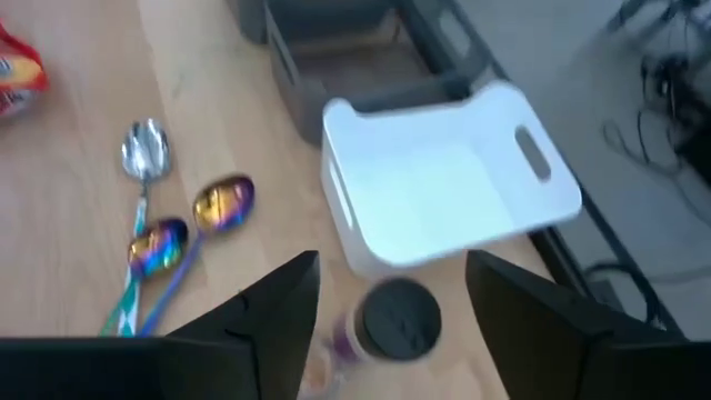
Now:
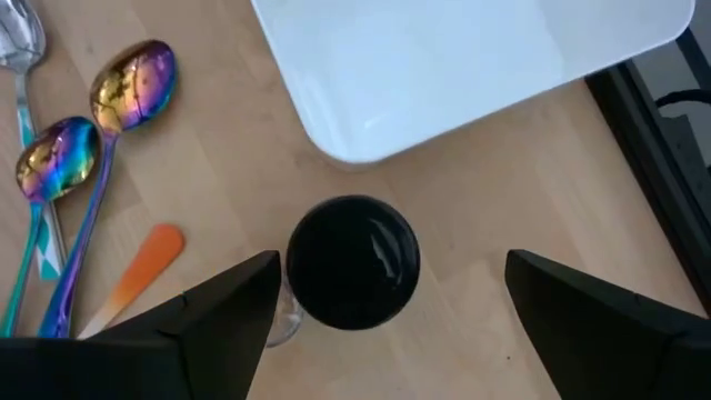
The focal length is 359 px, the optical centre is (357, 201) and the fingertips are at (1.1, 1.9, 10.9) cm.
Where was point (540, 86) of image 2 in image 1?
[501, 230]
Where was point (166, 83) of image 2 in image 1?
[242, 205]
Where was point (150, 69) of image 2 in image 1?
[230, 194]
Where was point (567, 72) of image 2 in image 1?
[513, 224]
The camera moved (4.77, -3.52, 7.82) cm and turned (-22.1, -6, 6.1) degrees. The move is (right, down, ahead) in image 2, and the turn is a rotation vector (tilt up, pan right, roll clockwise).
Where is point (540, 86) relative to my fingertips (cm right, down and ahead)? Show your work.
Same point in image 1: (501, 230)
Lens distortion: small, but the point shifts too little to triangulate reliably
Estimated depth ≈ 15.5 cm
Right of the camera = (x − centre x) × depth ÷ focal length = (540 − 357) × 15.5 ÷ 359 = 7.9 cm
Down from the camera = (y − centre y) × depth ÷ focal length = (86 − 201) × 15.5 ÷ 359 = -5.0 cm
From the fingertips = (right, down, depth) − fingertips = (7.9, -5.0, 15.5) − (1.1, 1.9, 10.9) = (6.8, -6.9, 4.6) cm
Between the fingers? no
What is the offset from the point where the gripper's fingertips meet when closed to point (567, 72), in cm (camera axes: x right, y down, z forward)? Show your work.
Same point in image 1: (513, 224)
Lens distortion: small, but the point shifts too little to triangulate reliably
Estimated depth ≈ 15.8 cm
Right of the camera = (x − centre x) × depth ÷ focal length = (567 − 357) × 15.8 ÷ 359 = 9.2 cm
Down from the camera = (y − centre y) × depth ÷ focal length = (72 − 201) × 15.8 ÷ 359 = -5.7 cm
From the fingertips = (right, down, depth) − fingertips = (9.2, -5.7, 15.8) − (1.1, 1.9, 10.9) = (8.1, -7.6, 4.9) cm
Between the fingers? no
